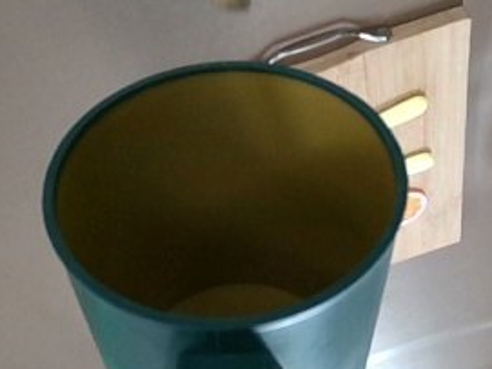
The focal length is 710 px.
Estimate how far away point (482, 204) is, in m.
0.768
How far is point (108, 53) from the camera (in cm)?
48.3
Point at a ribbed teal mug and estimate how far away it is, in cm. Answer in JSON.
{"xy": [224, 199], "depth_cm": 19.3}
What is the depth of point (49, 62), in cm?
47.6
